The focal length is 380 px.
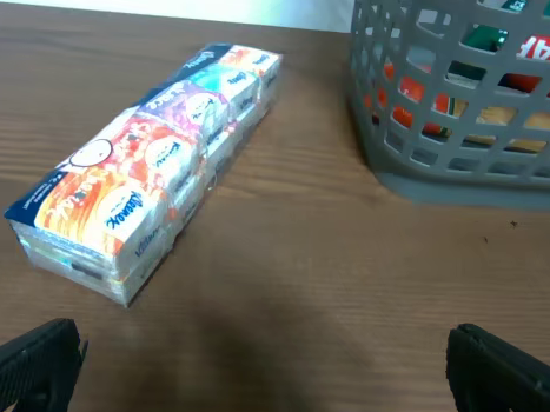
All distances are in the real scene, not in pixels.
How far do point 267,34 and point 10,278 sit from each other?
43.9 cm

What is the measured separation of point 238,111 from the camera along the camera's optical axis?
32.5 cm

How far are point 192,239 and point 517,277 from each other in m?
0.242

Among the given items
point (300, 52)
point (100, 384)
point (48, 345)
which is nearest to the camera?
point (48, 345)

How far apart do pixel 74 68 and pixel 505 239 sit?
45.6 centimetres

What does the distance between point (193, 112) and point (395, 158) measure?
0.510 feet

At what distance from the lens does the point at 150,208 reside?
22.5cm

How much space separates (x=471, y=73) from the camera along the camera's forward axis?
0.782 feet

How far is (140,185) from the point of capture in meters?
0.231

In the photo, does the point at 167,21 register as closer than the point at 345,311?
No

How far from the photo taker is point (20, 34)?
453 millimetres

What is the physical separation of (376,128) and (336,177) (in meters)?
0.053

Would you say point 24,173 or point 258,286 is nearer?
point 258,286

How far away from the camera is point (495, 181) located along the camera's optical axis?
0.311 meters

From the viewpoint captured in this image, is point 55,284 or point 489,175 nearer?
point 55,284

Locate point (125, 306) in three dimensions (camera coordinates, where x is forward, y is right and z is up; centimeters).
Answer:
(23.2, -9.2, -6.2)

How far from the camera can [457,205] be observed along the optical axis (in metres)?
0.333

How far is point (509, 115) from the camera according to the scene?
0.262 m

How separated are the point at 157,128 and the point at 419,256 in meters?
0.212

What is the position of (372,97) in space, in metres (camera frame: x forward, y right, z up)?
(0.316, 0.080, 0.089)

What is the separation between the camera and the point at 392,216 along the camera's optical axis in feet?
1.037

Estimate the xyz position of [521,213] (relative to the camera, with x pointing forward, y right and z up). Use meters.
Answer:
(0.336, 0.214, -0.007)

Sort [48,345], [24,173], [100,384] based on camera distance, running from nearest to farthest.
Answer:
[48,345] → [100,384] → [24,173]
